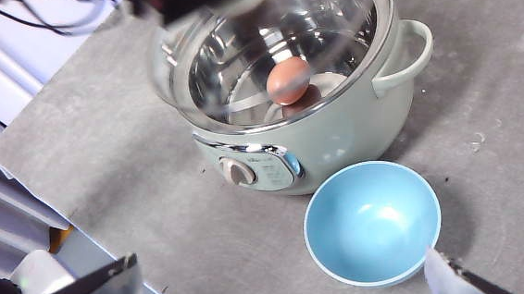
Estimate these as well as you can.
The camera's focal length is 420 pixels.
1. Reading the photo row by row from the bottom, which of the lid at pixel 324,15 or the brown egg at pixel 287,81 would you reach first?
The brown egg
2. Scanning this photo from bottom to top, which do you reach first, the lid or the brown egg at pixel 287,81?
The brown egg
